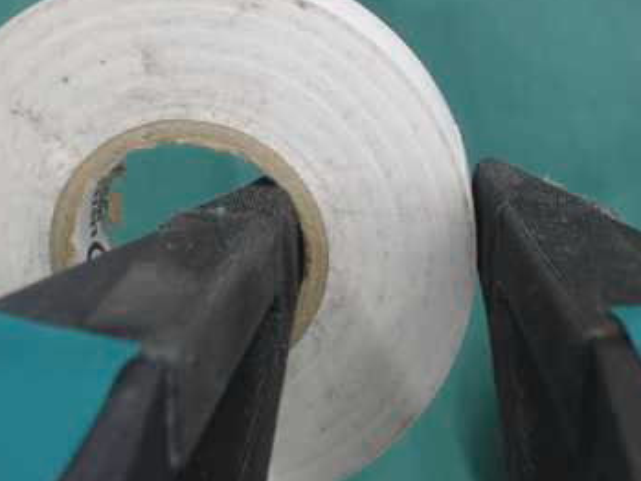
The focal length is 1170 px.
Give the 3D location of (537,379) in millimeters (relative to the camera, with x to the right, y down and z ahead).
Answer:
(26, 16, 139)

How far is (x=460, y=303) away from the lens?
0.513 ft

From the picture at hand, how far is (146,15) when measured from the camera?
0.465 feet

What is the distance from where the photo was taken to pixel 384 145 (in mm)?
148

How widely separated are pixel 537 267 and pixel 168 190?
257mm

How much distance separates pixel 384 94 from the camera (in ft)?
0.476

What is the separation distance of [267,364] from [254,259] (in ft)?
0.066

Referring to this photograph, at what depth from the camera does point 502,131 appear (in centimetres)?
36.2

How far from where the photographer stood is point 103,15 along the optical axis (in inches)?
5.59

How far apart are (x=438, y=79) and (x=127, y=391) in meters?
0.282

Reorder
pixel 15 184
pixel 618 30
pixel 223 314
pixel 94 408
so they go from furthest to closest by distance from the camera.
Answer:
pixel 618 30, pixel 15 184, pixel 223 314, pixel 94 408

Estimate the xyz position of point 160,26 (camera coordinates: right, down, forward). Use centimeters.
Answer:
(-1.9, -2.6, 14.2)

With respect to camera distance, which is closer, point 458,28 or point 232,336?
point 232,336

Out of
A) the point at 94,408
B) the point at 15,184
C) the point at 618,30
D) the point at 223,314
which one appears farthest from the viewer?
the point at 618,30

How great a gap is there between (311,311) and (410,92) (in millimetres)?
32

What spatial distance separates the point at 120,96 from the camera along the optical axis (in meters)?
0.145

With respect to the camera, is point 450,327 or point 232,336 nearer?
point 232,336

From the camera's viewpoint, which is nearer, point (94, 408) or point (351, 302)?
point (94, 408)

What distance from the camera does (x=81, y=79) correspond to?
145mm

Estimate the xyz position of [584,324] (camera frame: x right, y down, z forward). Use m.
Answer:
(0.023, 0.007, 0.103)

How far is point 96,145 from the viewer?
147mm

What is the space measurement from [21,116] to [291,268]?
0.039 m
